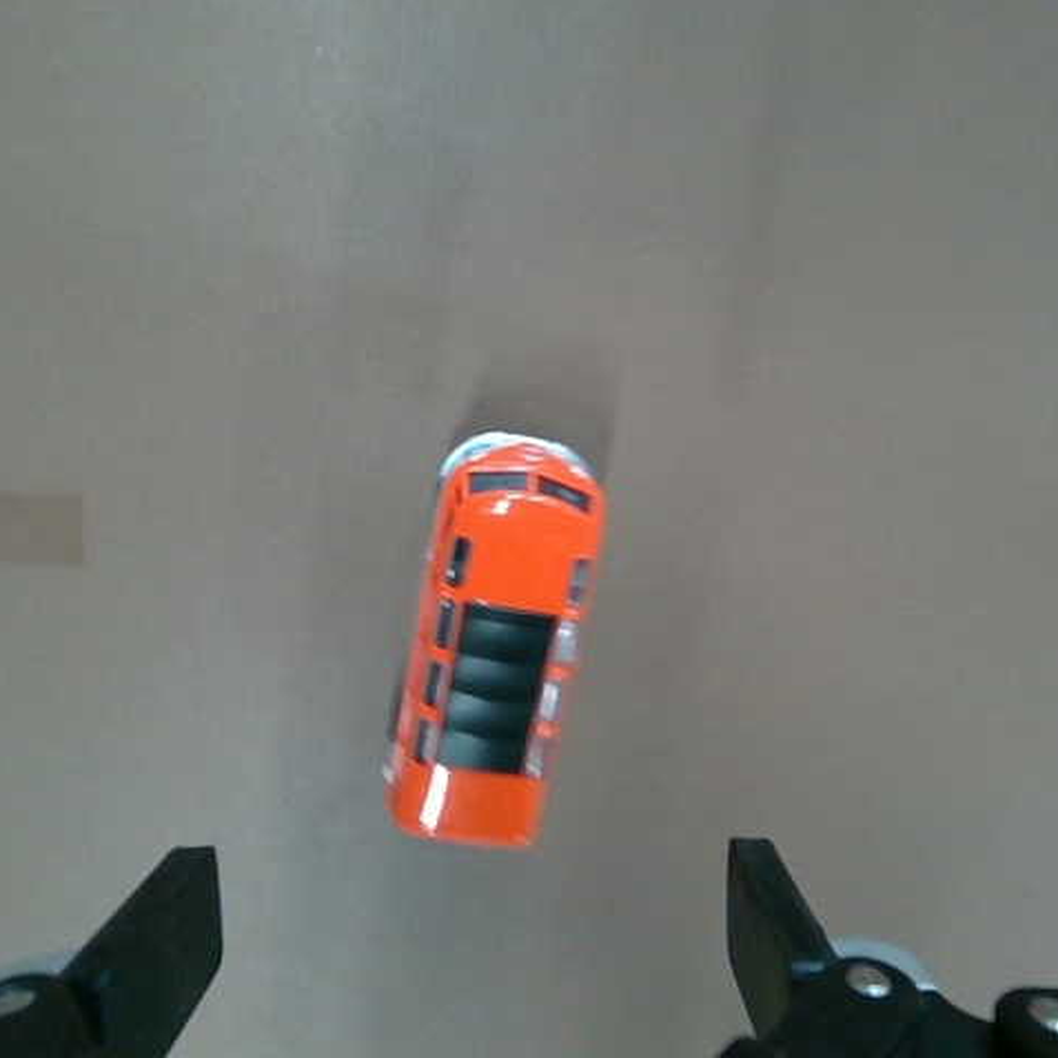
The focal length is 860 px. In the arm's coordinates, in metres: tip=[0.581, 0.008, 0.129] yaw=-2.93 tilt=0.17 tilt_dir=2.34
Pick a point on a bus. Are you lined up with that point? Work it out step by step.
Bus: pixel (497, 679)
Going straight down, the gripper lands at: (468, 681)
Error right in the picture: about 0.009 m
Error up in the picture: about -0.001 m
Picture right, in the arm's axes = (cos(yaw), sin(yaw)) = (cos(-2.93), sin(-2.93)) = (-0.978, -0.210)
Picture up, in the arm's axes = (-sin(yaw), cos(yaw)) = (0.210, -0.978)
Move = error right * picture right + error up * picture up = 0.009 * (-0.978, -0.210) + (-0.001) * (0.210, -0.978) = (-0.009, -0.001) m
Goal = tip + move = (0.581, 0.008) + (-0.009, -0.001) = (0.572, 0.007) m
Distance to move = sqrt((-0.009)^2 + (-0.001)^2) = 0.009 m
Lined up (within 0.02 m)? 0.009 < 0.02, so yes
